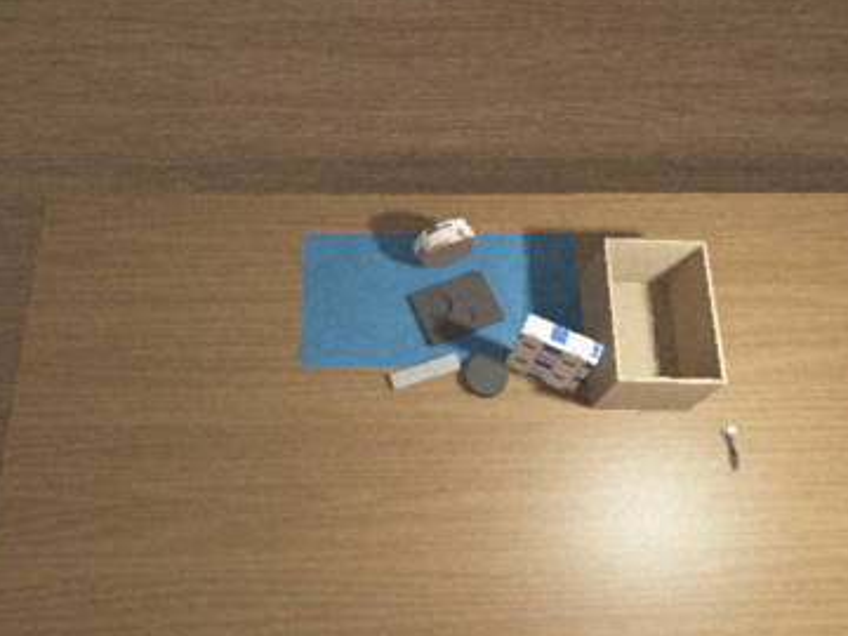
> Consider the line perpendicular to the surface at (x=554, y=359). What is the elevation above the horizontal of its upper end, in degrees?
1°
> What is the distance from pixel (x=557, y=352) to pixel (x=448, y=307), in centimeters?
19.4 cm
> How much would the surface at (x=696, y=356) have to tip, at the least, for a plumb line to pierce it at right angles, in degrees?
90°
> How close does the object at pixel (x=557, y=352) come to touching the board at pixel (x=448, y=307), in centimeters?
4.3 cm
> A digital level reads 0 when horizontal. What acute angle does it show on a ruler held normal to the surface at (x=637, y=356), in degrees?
90°
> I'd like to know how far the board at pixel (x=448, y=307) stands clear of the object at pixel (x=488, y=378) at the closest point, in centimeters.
3.9 cm
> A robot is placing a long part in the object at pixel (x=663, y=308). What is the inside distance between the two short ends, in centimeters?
18.7 cm
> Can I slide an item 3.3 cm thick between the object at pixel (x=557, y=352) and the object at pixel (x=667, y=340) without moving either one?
no
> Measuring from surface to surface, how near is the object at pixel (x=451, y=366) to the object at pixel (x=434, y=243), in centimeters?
13.1 cm
